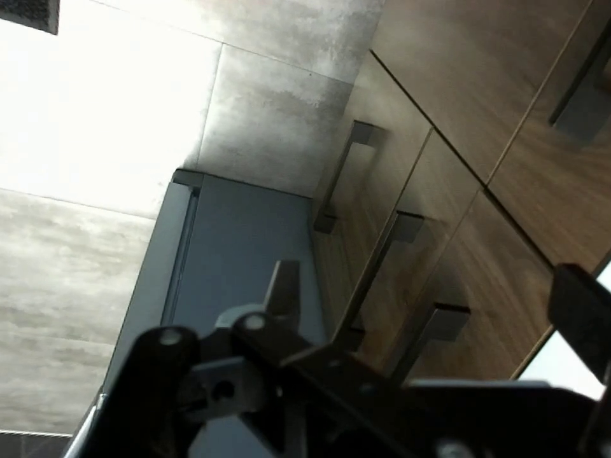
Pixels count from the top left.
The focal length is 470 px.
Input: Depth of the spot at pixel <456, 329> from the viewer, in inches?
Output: In this image, the depth of the spot at pixel <456, 329> is roughly 15.8 in.
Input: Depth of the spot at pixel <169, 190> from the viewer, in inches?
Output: In this image, the depth of the spot at pixel <169, 190> is roughly 39.8 in.
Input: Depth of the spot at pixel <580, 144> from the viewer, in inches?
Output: In this image, the depth of the spot at pixel <580, 144> is roughly 12.4 in.
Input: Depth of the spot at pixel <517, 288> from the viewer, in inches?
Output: In this image, the depth of the spot at pixel <517, 288> is roughly 13.5 in.
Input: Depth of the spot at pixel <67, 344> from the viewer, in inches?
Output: In this image, the depth of the spot at pixel <67, 344> is roughly 54.7 in.
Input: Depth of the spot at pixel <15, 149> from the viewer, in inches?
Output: In this image, the depth of the spot at pixel <15, 149> is roughly 41.6 in.
